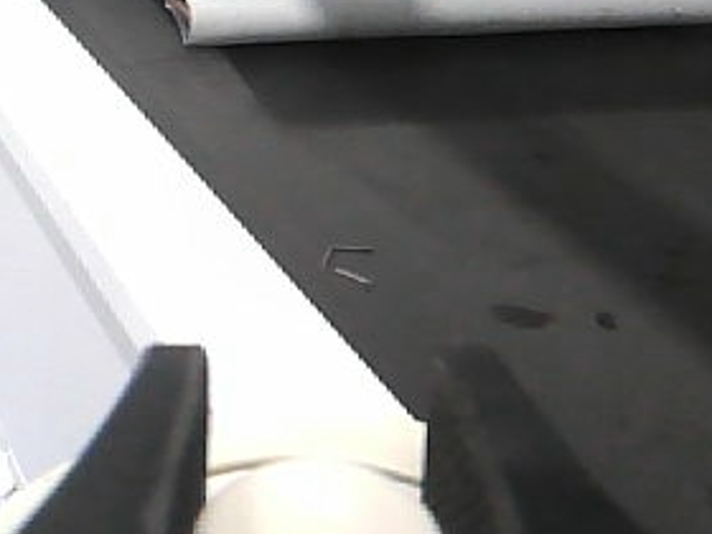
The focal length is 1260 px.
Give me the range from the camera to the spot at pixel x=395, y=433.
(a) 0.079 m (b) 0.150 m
b
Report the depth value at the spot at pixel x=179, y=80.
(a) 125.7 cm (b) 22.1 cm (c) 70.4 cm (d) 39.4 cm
c
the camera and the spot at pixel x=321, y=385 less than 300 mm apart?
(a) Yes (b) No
b
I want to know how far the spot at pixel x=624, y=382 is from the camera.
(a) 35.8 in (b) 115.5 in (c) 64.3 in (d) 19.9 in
d
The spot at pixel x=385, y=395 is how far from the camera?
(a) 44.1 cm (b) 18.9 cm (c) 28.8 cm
a
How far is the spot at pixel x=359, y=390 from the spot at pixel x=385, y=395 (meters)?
0.009 m
